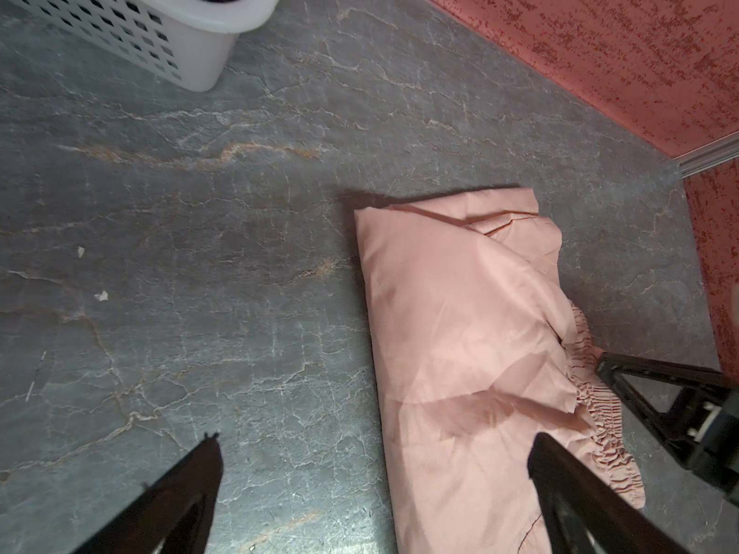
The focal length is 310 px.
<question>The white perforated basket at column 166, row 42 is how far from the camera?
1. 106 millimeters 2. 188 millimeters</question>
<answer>2</answer>
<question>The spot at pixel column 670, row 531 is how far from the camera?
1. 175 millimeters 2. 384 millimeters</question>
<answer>2</answer>
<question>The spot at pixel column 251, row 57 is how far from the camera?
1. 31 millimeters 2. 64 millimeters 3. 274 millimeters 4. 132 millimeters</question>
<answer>3</answer>
